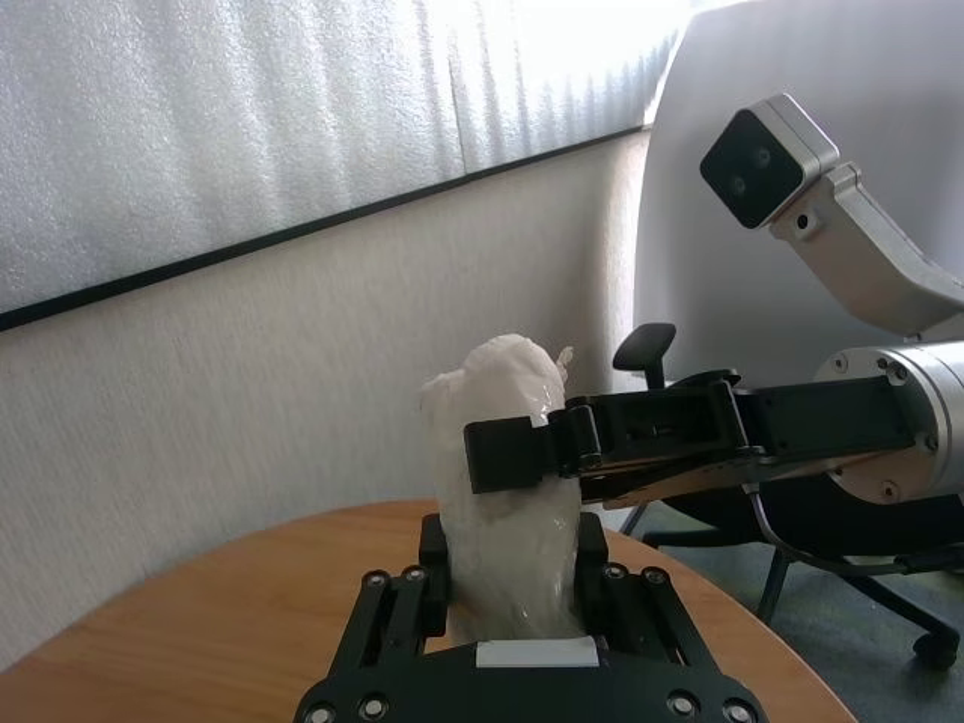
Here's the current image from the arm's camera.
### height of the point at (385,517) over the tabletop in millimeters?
Relative to the tabletop, the height of the point at (385,517) is 0 millimeters.

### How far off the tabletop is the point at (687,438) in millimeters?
The point at (687,438) is 233 millimeters above the tabletop.

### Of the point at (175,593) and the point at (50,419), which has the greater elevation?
The one that's higher is the point at (50,419).

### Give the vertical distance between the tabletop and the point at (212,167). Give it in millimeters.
The point at (212,167) is 314 millimeters above the tabletop.

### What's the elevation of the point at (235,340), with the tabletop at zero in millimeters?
The point at (235,340) is 160 millimeters above the tabletop.

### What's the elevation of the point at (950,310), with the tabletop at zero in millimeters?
The point at (950,310) is 221 millimeters above the tabletop.

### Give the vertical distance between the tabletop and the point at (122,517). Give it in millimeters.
The point at (122,517) is 58 millimeters above the tabletop.

